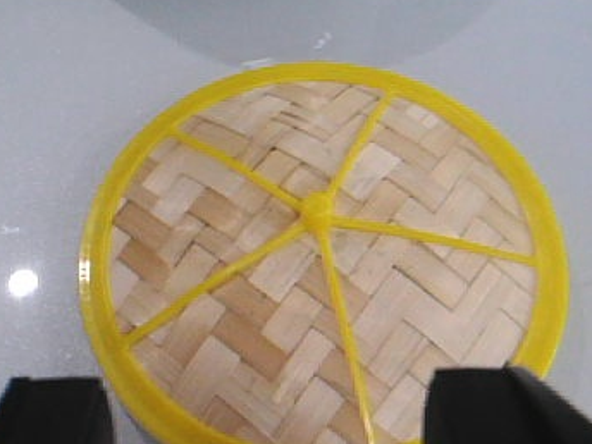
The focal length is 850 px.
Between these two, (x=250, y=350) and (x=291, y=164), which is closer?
(x=250, y=350)

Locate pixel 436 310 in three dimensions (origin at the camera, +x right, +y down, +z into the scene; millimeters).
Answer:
(59, 37, 361)

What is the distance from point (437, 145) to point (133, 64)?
18.0 centimetres

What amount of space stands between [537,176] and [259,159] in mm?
144

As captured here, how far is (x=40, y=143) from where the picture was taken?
0.446 meters

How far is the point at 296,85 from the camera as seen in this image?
436mm

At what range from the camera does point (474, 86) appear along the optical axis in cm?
46.6

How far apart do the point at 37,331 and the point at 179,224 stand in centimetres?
8.4

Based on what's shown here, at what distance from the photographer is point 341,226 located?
1.216ft

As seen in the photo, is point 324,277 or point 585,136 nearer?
point 324,277

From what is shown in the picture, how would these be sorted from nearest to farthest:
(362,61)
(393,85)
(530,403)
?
1. (530,403)
2. (393,85)
3. (362,61)

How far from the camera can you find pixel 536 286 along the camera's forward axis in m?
0.378

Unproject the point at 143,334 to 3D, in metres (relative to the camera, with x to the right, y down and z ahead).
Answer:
(-0.066, 0.049, 0.363)

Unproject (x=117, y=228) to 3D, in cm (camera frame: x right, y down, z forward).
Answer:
(-8.4, 0.3, 39.4)

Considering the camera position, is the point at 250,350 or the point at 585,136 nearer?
the point at 250,350

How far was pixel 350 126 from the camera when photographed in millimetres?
412

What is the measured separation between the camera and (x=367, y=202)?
15.00 inches

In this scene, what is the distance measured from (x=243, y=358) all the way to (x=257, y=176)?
8.7 cm

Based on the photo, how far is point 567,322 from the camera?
394mm

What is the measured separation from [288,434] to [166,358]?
0.199 ft

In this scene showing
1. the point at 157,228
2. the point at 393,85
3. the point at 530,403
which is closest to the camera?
the point at 530,403

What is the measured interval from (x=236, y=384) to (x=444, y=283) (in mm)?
99

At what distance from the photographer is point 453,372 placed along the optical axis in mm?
111
